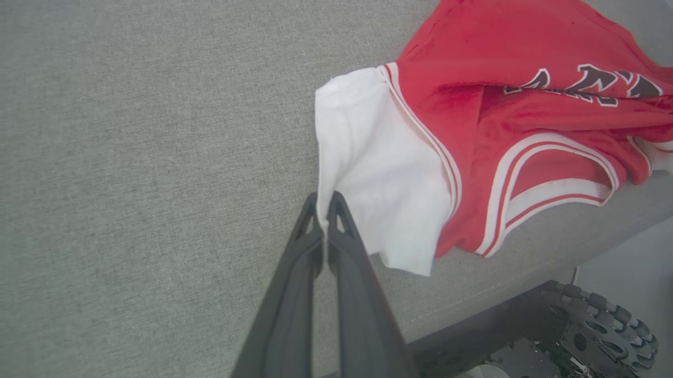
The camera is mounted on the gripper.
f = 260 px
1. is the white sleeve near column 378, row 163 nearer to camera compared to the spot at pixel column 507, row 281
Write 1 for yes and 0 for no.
1
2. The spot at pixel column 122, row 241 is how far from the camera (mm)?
157 mm.
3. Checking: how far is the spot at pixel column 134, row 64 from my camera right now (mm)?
188 mm.
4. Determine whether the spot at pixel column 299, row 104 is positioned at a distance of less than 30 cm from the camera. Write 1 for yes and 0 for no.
1
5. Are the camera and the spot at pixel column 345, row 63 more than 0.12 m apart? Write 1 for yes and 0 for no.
1
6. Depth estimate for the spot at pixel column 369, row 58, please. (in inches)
8.6 in.
